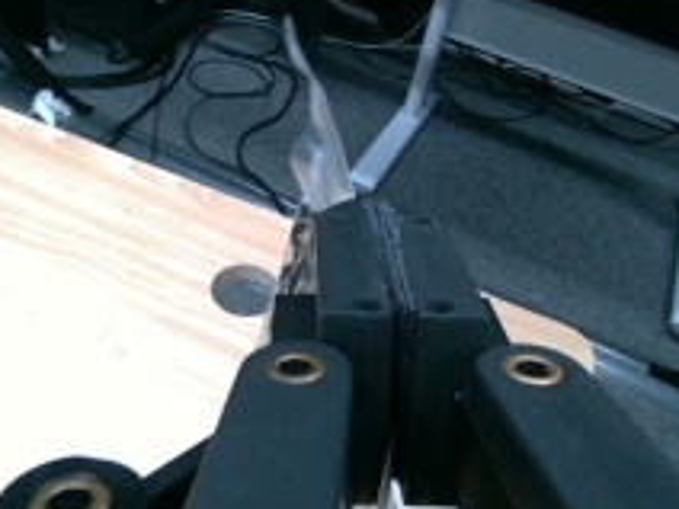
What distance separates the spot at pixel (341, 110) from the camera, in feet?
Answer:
5.8 ft.
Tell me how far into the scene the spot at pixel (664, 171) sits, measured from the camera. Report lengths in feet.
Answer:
5.9 ft.
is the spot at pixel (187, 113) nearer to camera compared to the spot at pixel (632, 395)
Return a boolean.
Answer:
False
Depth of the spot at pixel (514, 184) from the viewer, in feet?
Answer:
5.5 ft.
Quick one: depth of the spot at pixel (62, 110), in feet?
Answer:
5.2 ft.
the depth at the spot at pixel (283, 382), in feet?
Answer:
0.2 ft.
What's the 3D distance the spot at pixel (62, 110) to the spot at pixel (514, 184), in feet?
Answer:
3.5 ft.
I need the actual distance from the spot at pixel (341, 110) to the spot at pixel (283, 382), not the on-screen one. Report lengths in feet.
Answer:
5.7 ft.
